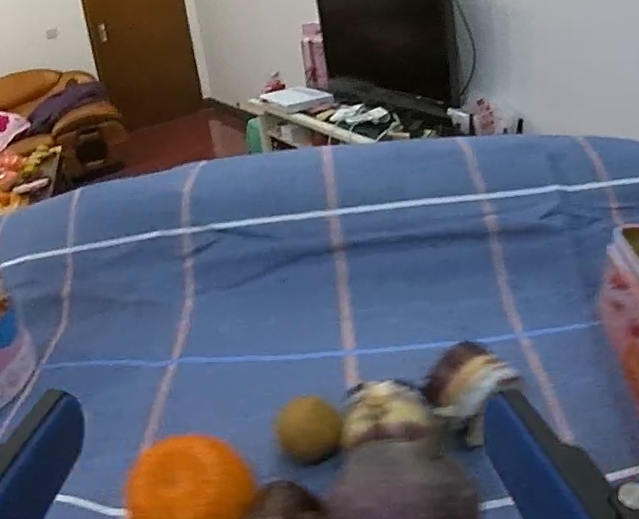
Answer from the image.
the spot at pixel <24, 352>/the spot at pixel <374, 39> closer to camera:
the spot at pixel <24, 352>
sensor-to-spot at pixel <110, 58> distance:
362.7 cm
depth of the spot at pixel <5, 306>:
22.3 cm
